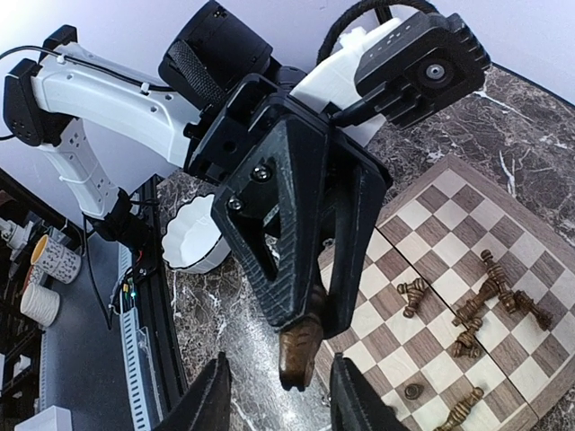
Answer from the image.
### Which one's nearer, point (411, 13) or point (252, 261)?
point (252, 261)

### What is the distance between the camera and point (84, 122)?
approx. 59.9 cm

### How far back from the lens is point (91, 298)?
approx. 58.9 cm

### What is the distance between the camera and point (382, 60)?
approx. 10.7 cm

